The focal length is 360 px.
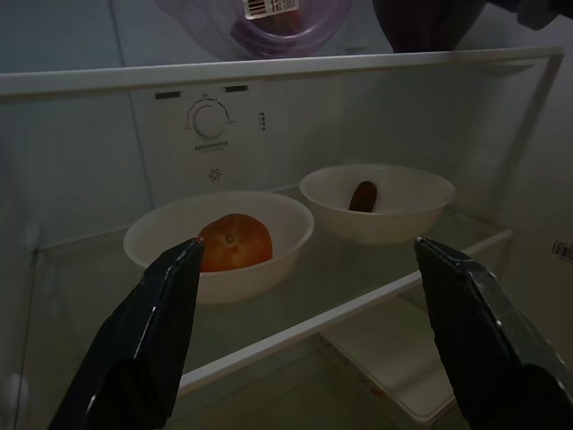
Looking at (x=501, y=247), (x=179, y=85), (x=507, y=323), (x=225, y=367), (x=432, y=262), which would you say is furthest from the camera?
(x=501, y=247)

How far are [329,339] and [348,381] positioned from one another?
0.062 meters

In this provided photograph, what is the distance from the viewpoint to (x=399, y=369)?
44.5 centimetres

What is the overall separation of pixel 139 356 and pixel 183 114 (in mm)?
418

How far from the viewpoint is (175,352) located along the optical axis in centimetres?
7.8

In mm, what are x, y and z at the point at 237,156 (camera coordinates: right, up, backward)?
(-68, 81, -496)

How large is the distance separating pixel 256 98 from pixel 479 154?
28.3 centimetres

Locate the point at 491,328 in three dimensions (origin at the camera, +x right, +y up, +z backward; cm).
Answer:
(4.0, -2.2, -6.9)

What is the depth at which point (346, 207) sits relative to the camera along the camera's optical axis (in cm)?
43.2

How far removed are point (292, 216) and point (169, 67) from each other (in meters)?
0.208

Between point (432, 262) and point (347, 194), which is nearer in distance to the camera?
point (432, 262)

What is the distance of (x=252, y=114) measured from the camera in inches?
19.14

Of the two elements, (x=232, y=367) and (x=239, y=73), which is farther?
(x=232, y=367)

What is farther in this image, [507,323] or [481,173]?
[481,173]

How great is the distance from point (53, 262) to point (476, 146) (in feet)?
1.602

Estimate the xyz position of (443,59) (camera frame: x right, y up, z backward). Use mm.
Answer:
(109, 108, -247)

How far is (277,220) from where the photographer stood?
14.04 inches

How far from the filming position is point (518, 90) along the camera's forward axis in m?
0.347

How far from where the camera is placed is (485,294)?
0.245 ft

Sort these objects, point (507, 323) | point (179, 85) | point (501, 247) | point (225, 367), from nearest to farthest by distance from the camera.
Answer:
point (507, 323)
point (179, 85)
point (225, 367)
point (501, 247)

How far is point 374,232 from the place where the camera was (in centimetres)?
34.1

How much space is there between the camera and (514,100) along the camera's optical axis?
35.2 centimetres

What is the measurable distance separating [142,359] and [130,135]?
40.8cm
